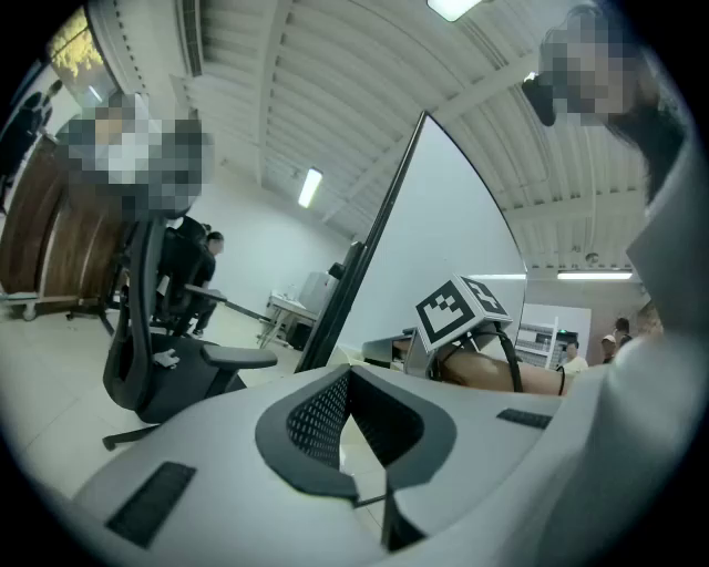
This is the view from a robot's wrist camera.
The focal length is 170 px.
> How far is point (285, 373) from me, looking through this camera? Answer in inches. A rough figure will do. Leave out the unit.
69
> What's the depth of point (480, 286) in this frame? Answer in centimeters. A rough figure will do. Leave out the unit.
17
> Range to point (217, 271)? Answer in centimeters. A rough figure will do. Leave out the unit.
276
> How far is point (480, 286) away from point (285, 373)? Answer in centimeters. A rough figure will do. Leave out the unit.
216
